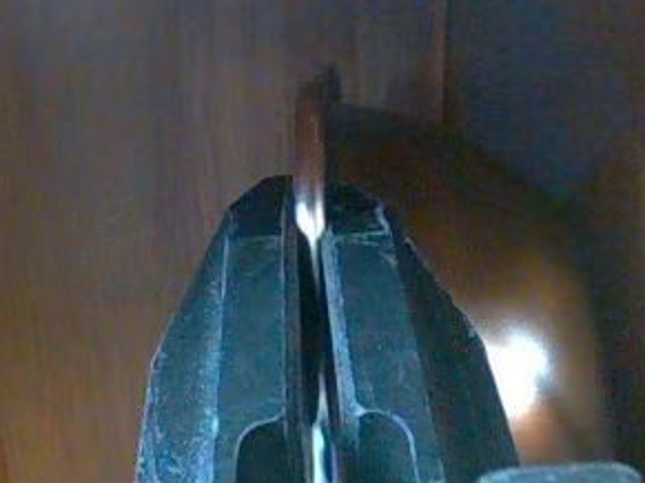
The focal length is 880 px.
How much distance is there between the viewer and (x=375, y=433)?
73mm

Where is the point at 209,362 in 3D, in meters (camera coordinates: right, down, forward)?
(-0.010, 0.010, 0.078)

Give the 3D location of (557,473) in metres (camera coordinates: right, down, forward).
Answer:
(0.017, 0.017, 0.070)

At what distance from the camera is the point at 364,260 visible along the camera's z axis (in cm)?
8.8

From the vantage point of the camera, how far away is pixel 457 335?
84 mm

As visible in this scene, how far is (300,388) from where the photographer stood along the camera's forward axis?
0.078 meters

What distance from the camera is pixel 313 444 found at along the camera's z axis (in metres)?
0.079

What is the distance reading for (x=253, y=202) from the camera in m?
0.099

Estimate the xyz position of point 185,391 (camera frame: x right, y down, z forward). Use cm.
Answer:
(-1.2, 1.3, 7.6)

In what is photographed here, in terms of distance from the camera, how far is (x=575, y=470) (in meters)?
0.070

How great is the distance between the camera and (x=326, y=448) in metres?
0.079

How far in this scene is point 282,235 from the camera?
0.092m
